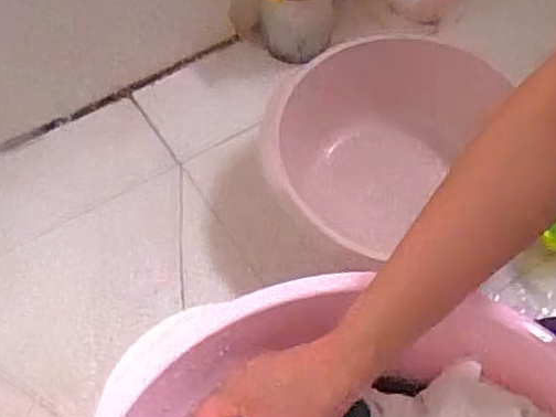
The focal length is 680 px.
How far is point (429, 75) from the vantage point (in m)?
0.70

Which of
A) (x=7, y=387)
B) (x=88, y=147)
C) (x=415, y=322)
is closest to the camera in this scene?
(x=415, y=322)

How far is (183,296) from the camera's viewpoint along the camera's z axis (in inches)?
26.49

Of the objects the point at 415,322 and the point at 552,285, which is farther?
the point at 552,285

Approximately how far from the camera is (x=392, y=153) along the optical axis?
0.74 meters

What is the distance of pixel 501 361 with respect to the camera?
471mm

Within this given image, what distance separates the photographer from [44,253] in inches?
26.91

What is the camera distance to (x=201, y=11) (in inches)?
30.82

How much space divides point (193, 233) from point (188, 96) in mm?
167

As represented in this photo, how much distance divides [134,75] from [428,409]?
1.673 ft

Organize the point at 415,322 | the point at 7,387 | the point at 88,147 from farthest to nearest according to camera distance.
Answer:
the point at 88,147 > the point at 7,387 > the point at 415,322

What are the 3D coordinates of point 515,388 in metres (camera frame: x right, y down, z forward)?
(0.169, 0.128, 0.465)

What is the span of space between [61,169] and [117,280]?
134mm

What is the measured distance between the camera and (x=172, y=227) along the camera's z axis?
705mm

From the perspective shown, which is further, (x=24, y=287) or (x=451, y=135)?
(x=451, y=135)

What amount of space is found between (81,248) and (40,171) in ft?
0.30

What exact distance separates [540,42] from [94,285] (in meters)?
0.77

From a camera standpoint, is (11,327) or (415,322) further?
(11,327)

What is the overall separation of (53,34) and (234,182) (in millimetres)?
241

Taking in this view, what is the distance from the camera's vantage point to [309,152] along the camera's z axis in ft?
2.31

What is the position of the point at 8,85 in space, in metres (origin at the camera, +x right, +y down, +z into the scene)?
(-0.282, -0.129, 0.738)

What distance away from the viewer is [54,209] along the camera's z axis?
700mm

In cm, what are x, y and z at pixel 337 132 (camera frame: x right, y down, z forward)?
(6.3, -7.9, 70.7)
